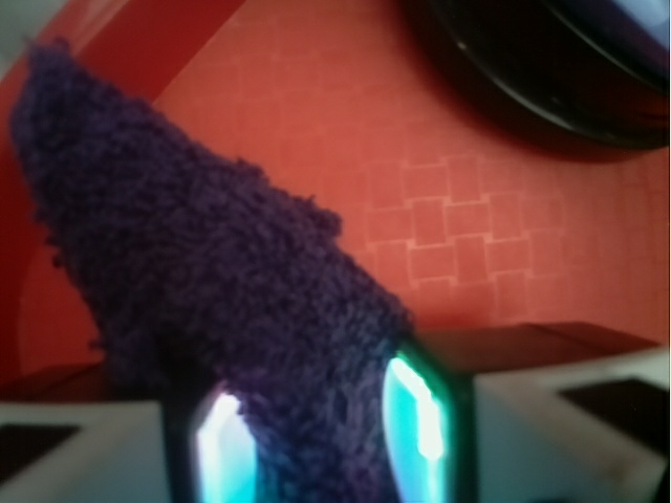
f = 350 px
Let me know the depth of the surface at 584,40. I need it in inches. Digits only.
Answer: 2.1
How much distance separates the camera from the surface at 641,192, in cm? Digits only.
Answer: 7.1
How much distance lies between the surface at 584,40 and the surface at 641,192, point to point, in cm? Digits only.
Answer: 4.0
